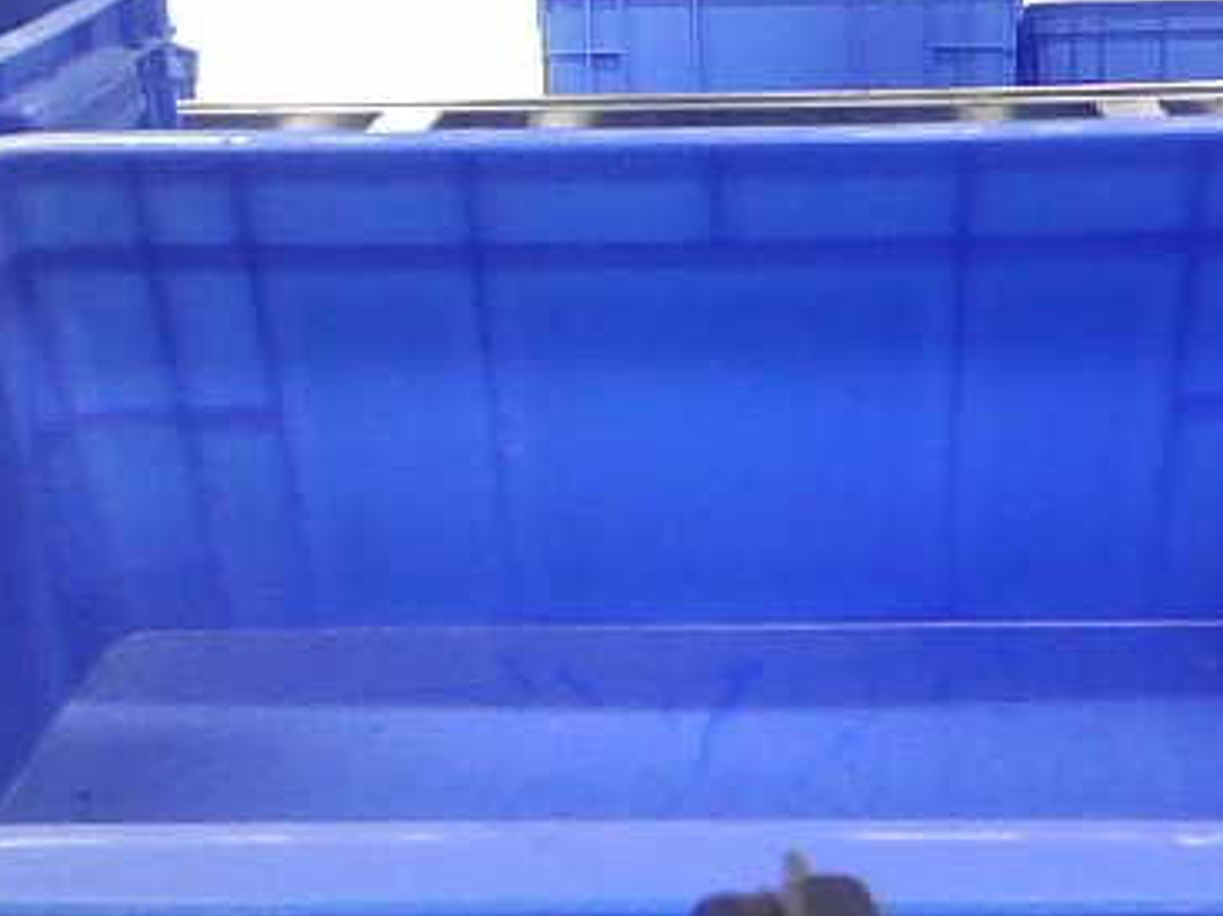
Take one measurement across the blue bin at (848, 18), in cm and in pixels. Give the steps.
True size ≈ 42.2 cm
Opposite edges: (542, 26), (1018, 16)
Size in pixels = √((1018 - 542)² + (26 - 16)²) = 476 px
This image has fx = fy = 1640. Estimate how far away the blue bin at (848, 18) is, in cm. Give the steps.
Distance from the camera = focal length × true size / size in pixels = 1640 × 42.2 / 476 = 145.4 cm
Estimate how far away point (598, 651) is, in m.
0.52
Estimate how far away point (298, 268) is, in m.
0.47
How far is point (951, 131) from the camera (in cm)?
45.5
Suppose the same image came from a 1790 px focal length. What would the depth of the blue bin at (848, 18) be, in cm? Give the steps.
Distance from the camera = focal length × true size / size in pixels = 1790 × 42.2 / 476 = 158.7 cm
